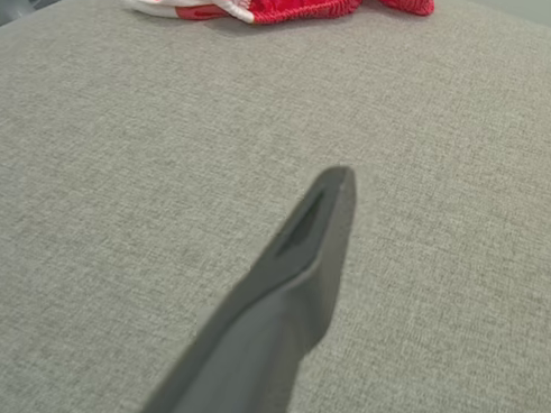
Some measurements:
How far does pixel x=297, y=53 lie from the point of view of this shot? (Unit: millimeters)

327

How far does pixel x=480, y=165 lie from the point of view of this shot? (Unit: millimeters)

255

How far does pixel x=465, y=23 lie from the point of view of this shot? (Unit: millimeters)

378

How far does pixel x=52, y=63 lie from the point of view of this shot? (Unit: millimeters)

324

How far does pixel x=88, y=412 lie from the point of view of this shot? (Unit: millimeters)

191

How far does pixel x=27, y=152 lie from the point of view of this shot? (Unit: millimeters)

269

